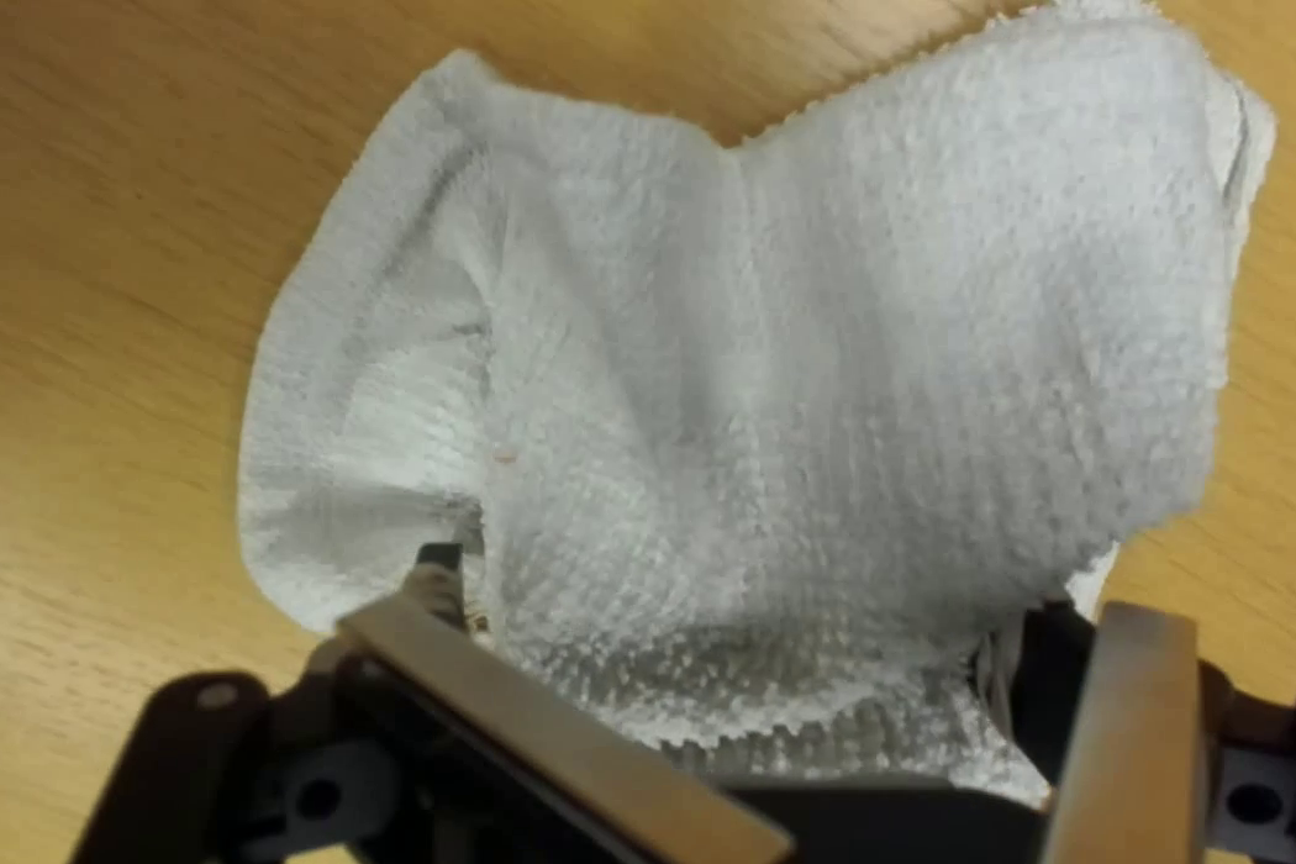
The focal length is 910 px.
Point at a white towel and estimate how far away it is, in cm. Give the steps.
Position in the image: (788, 378)
Edge pixels: (297, 266), (1211, 442)
Size in the image = √((1211 − 297)² + (442 − 266)²) = 931 px
Actual size ≈ 16.4 cm
Distance from the camera = focal length × actual size / size in the image = 910 × 16.4 / 931 = 16.0 cm
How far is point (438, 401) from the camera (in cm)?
19.4
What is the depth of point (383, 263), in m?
0.19
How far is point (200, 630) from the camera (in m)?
0.22
